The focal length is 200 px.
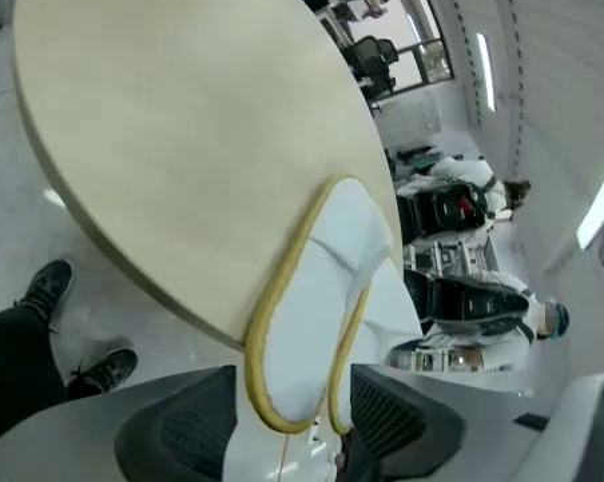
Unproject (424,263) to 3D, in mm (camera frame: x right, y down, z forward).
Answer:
(2074, 338, 3134)

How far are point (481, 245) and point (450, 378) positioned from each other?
7.396ft

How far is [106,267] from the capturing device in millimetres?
536

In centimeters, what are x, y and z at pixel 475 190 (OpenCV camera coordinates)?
(96.7, -31.6, 94.9)

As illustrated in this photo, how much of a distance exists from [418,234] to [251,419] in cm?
143.7

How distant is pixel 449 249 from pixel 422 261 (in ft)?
1.672

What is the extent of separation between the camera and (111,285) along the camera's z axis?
0.539m

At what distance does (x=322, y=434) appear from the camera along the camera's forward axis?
4.334 feet

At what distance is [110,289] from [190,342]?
394mm

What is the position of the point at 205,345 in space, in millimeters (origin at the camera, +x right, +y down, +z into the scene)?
(-443, 465, 783)

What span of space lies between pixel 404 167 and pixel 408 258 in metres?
3.543

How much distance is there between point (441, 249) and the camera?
305.5cm

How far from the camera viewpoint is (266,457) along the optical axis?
0.834m

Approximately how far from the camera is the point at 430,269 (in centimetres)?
310.0

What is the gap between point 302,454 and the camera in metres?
1.069

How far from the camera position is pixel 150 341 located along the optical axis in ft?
1.963

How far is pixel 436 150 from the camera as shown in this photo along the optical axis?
5.018 meters
